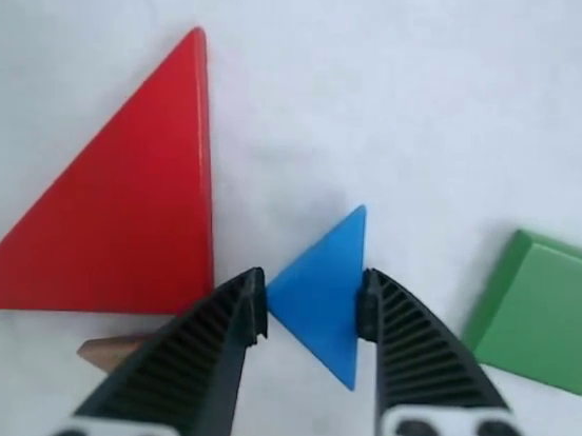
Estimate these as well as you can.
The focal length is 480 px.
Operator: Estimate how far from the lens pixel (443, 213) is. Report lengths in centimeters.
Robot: 12.3 centimeters
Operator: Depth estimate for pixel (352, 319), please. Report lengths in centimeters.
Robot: 11.7 centimeters
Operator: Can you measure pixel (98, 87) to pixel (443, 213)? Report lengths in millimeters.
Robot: 92 millimeters
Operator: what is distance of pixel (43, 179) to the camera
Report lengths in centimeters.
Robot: 12.6 centimeters
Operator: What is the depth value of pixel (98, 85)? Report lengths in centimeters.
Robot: 11.7 centimeters
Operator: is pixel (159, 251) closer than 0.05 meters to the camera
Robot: no
